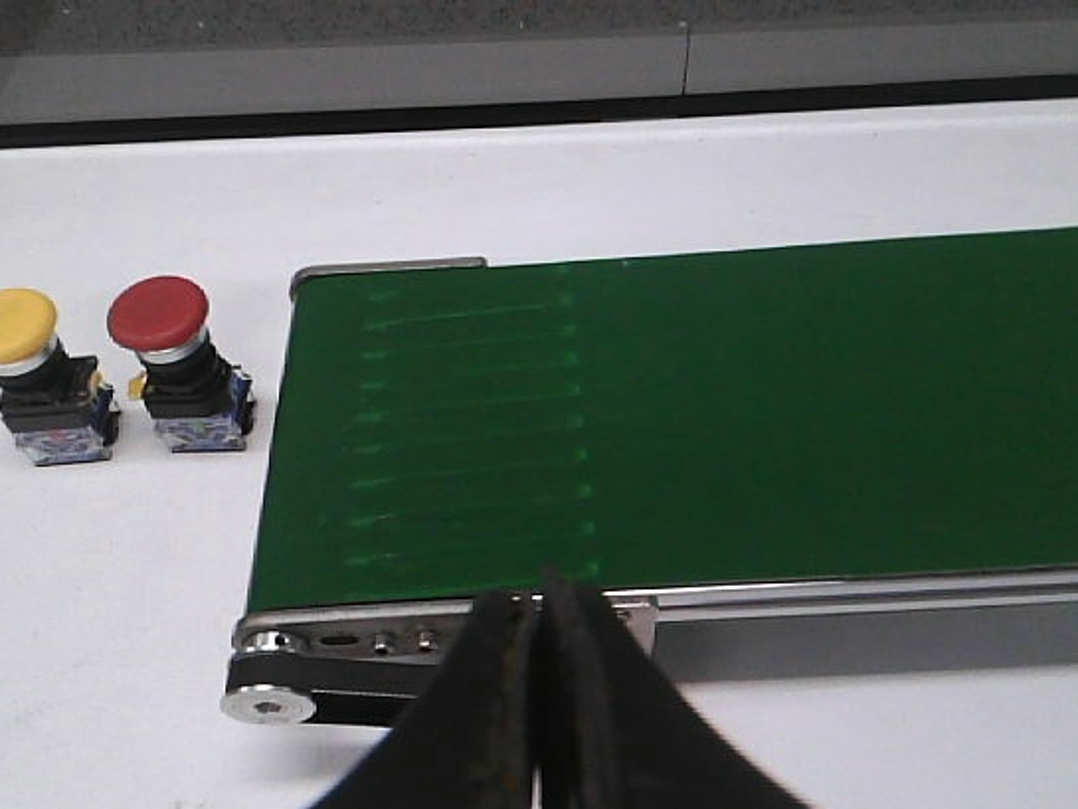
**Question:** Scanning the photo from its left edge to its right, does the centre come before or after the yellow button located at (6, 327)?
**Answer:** After

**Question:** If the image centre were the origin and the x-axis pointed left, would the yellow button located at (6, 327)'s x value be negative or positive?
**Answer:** Positive

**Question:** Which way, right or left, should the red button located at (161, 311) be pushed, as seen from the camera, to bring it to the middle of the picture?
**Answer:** Right

